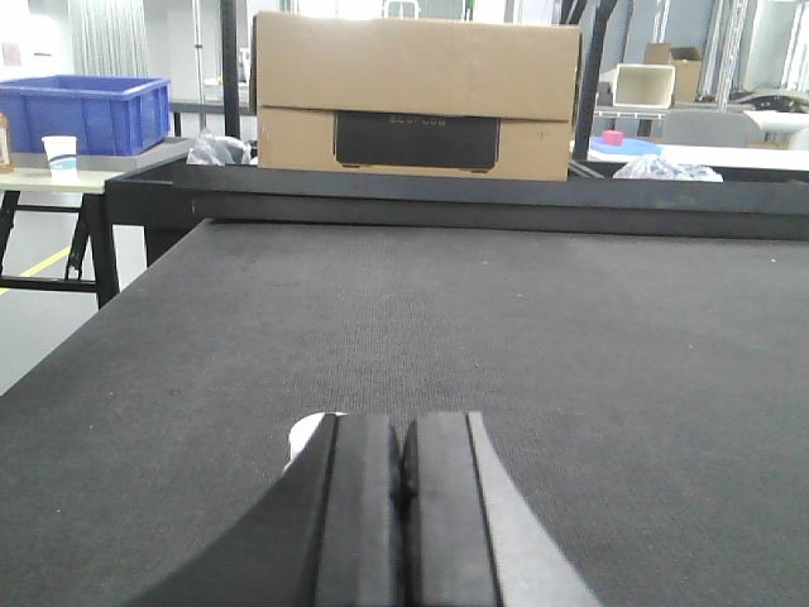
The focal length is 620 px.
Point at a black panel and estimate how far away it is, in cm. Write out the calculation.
Position in the image: (415, 137)
Edge pixels: (334, 138), (499, 143)
Apparent span = sqrt((499 - 334)**2 + (143 - 138)**2) = 165 px
Real span ~ 26.0 cm
Depth = focal length * real span / apparent span = 620 * 26.0 / 165 = 97.7 cm
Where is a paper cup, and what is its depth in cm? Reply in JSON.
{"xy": [61, 149], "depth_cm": 144.3}
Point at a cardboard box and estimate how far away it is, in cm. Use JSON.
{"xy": [415, 96], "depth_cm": 95.9}
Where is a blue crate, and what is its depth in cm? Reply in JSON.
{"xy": [87, 106], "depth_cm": 147.4}
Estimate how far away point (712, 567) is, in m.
0.309
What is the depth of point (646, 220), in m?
0.942
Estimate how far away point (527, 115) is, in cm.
98.5
